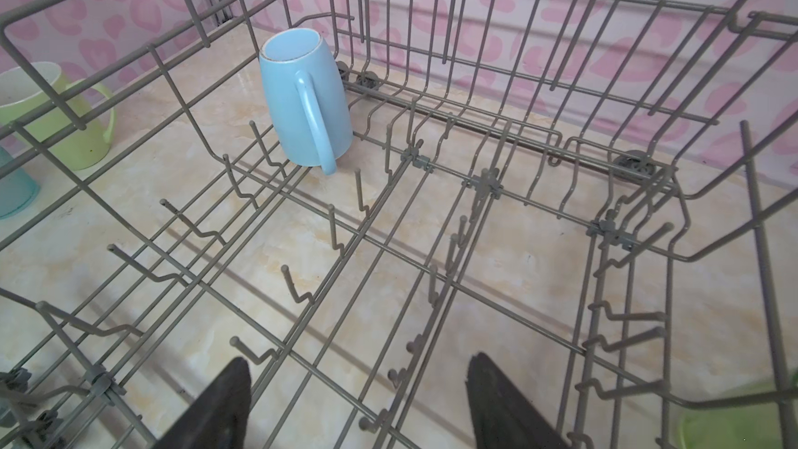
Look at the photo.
For a two-finger grasp, how wide is the light-blue mug? Answer in meters. Leave out the unit. 0.073
From the camera's point of view, which is nearer: the light-blue mug or the cup located at (4, 202)? light-blue mug
Guess the length of the light-blue mug. Answer in meters. Leave out the unit. 0.129
